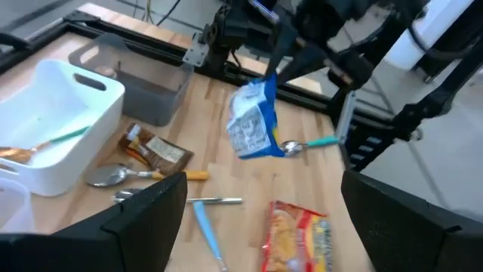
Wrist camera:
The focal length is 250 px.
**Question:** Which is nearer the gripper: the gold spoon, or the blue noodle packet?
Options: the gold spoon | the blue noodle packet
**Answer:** the blue noodle packet

